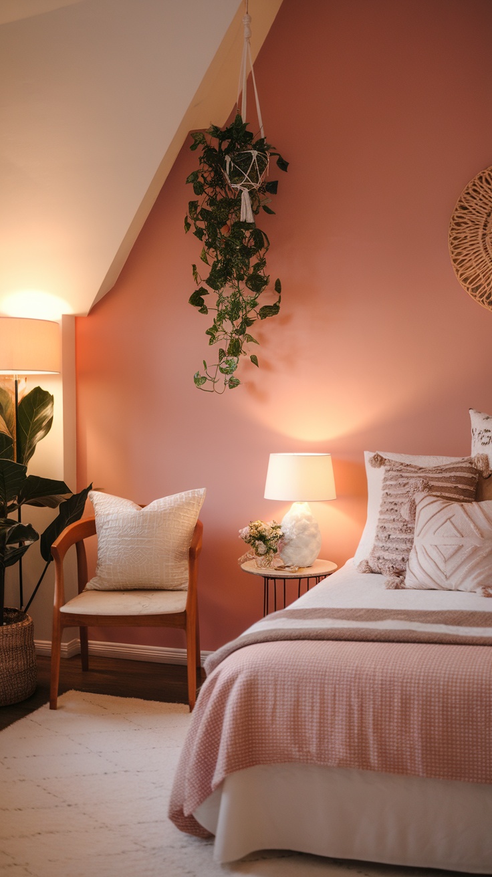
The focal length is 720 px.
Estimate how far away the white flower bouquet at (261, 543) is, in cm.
320.5
